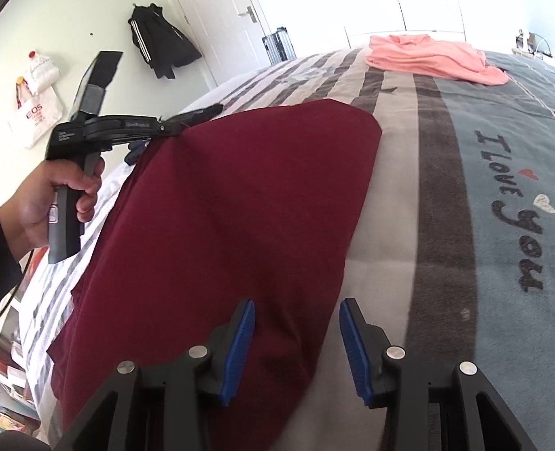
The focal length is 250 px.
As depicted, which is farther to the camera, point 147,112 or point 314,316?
point 147,112

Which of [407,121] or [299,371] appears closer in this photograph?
[299,371]

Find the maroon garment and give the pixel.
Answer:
[230, 218]

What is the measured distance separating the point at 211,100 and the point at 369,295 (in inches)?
36.63

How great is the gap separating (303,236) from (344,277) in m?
0.04

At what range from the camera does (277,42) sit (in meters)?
1.56

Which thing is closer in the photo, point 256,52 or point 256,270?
point 256,270

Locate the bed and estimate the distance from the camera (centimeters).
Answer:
[392, 211], 17.0 centimeters

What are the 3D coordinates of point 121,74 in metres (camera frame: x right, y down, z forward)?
(-1.393, -1.344, 1.593)

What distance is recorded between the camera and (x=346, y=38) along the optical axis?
4.166 ft

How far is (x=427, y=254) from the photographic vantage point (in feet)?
0.45

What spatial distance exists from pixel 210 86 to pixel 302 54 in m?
1.47

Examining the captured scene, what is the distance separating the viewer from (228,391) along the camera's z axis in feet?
0.21

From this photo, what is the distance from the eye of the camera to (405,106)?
0.922ft

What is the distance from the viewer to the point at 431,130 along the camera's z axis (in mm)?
215

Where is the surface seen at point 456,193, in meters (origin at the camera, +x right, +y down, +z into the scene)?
(0.137, -0.027, 0.156)

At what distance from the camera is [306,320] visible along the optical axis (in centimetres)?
13.2

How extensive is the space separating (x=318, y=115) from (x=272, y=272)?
6.42 inches

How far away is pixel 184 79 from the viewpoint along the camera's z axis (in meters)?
2.21
